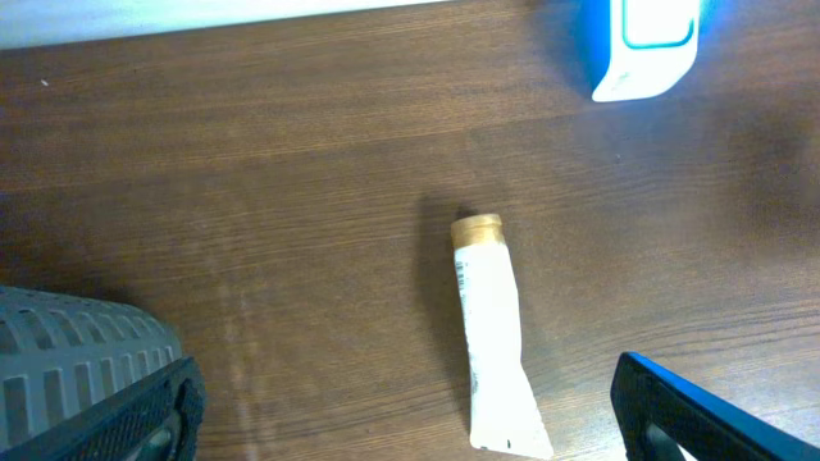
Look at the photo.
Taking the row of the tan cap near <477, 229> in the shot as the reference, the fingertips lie below it.
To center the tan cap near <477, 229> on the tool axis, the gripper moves 0.06 metres to the right and 0.09 metres down.
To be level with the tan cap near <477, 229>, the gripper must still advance 0.27 metres.
